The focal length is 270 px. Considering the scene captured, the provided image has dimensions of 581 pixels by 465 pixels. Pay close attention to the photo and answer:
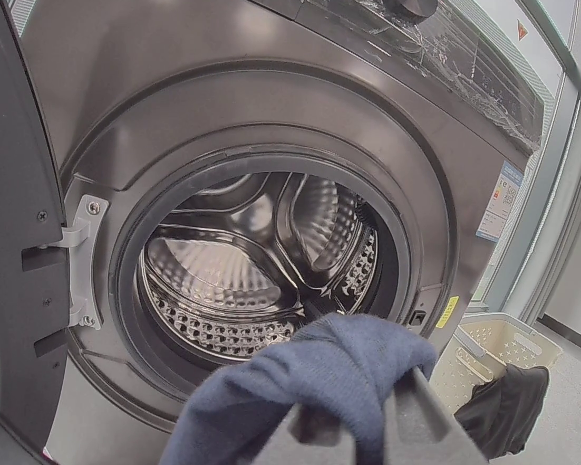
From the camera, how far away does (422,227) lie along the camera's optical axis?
29.7cm

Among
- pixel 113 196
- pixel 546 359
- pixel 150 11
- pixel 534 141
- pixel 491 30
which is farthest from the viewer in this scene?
pixel 491 30

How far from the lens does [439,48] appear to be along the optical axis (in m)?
0.203

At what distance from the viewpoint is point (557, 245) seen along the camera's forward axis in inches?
52.43

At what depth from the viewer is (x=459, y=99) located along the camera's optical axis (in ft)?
0.756

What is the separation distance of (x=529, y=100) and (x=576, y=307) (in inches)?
90.75

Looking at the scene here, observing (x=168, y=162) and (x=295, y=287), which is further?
(x=295, y=287)

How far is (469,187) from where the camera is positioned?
28.1cm

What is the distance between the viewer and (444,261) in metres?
0.323

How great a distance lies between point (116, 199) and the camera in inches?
8.64

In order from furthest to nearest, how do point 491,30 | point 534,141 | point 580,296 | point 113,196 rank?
point 580,296, point 491,30, point 534,141, point 113,196

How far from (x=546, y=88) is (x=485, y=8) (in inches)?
34.37

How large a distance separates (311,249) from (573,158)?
6.719 feet

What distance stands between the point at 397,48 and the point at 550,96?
84.34 inches

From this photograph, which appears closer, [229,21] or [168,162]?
[229,21]

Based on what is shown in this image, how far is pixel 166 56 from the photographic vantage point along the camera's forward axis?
0.180 meters

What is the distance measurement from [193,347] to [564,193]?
2.219 meters

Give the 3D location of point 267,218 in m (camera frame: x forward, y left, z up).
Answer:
(0.553, 0.047, 0.028)

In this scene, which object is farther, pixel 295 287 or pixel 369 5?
pixel 295 287

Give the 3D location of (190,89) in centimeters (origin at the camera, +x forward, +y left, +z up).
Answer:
(19.8, 8.3, 10.8)

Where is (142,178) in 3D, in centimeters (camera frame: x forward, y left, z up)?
(21.8, 12.3, 4.1)

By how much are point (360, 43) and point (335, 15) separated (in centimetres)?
3.3

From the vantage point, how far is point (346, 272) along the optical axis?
0.636m
